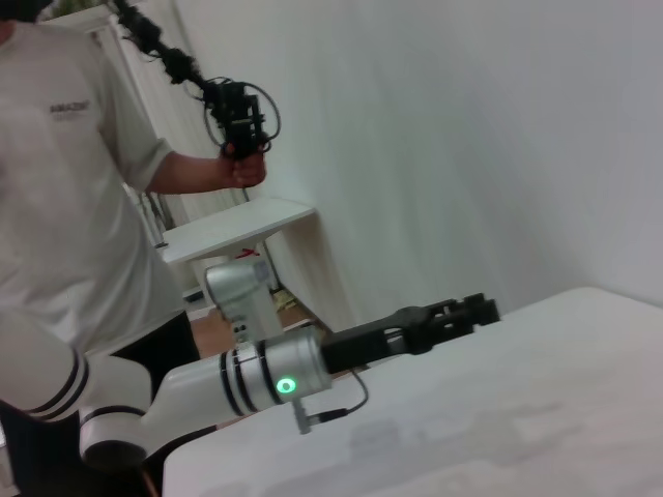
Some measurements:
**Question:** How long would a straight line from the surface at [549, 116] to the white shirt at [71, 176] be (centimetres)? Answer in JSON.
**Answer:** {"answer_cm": 71.8}

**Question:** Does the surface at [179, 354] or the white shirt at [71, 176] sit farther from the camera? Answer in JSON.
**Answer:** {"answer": "surface at [179, 354]"}

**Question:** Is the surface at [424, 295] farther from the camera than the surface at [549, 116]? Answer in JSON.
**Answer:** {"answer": true}

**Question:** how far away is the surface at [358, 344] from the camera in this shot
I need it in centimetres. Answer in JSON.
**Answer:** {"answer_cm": 49.4}

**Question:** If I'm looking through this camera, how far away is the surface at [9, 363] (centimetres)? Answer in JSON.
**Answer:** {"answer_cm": 48.9}

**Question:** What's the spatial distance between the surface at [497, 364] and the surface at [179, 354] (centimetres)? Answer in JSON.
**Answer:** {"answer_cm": 67.9}

